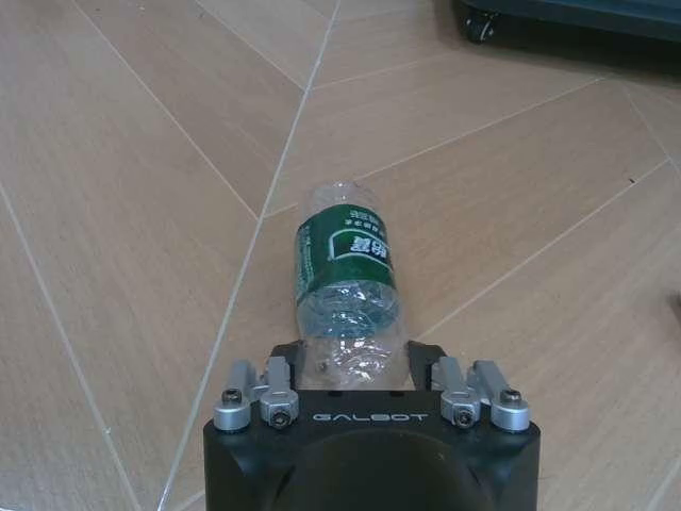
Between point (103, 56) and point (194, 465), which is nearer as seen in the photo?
point (194, 465)

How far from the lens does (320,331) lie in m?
0.192

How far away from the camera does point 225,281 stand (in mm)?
272

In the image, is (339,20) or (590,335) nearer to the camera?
(590,335)

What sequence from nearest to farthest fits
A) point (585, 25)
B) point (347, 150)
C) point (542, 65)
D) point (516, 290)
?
point (516, 290) < point (347, 150) < point (585, 25) < point (542, 65)

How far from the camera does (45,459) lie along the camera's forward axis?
0.197m

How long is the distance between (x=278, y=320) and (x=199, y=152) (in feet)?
0.574

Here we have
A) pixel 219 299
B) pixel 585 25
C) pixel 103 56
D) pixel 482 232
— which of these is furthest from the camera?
pixel 585 25

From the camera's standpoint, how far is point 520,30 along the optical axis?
62.5cm

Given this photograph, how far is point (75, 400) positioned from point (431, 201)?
11.07 inches

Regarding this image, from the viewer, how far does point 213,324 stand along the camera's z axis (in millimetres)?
251

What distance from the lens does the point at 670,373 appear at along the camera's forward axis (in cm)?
26.9

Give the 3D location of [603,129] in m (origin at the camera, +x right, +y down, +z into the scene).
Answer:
(0.304, -0.147, 0.465)

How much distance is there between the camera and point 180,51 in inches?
17.92

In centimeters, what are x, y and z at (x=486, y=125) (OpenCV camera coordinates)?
(16.1, -14.2, 43.8)

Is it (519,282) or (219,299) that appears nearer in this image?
(219,299)

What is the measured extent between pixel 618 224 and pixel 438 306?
205mm

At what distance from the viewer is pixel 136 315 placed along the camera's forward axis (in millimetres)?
249

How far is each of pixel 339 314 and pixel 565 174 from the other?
0.321 metres

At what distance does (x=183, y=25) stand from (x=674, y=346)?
579 millimetres

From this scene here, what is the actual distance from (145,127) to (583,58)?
0.593m

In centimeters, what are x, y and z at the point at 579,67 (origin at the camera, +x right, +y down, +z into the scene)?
(33.5, -26.3, 56.4)

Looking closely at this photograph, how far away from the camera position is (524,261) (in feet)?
1.041
